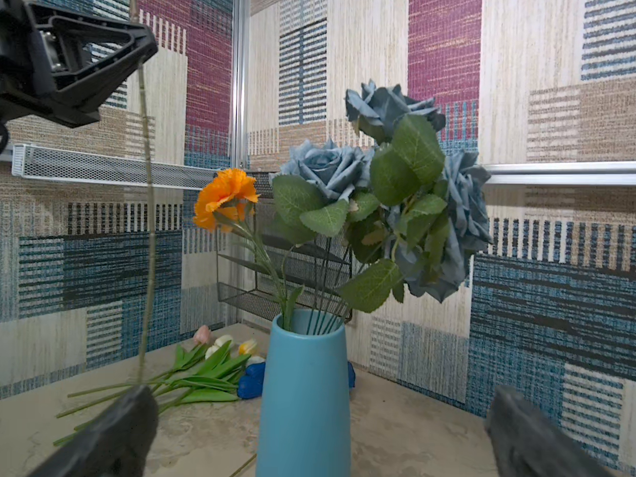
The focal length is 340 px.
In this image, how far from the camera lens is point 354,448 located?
0.509 m

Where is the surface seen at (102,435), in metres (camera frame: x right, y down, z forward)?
(-0.046, 0.039, 0.077)

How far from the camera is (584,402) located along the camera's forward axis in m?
0.532

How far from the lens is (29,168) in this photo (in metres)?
0.580

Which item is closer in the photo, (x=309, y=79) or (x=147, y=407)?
(x=147, y=407)

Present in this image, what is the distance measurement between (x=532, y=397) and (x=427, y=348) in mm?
180

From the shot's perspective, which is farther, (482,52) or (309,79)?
(309,79)

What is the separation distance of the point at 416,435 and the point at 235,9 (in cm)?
103.6

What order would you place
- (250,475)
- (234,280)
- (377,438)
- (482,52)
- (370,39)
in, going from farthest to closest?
(234,280)
(370,39)
(482,52)
(377,438)
(250,475)

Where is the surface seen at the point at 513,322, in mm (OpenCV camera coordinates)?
(328, 131, 587)

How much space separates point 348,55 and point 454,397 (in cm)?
67.8

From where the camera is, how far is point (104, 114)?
0.725 metres

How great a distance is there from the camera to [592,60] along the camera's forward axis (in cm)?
48.0

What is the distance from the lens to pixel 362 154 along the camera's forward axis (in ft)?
0.954

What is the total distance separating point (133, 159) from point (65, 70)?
52.8cm

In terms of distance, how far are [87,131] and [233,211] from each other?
535mm

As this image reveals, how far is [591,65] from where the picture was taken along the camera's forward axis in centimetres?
48.1

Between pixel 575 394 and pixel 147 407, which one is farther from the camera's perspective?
pixel 575 394

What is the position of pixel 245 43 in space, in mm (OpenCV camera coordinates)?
(-203, -513, 938)

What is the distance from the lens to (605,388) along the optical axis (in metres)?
0.516

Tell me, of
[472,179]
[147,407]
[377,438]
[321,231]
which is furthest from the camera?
[377,438]

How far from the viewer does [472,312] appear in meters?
0.628

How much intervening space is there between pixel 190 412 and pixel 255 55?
0.807 m
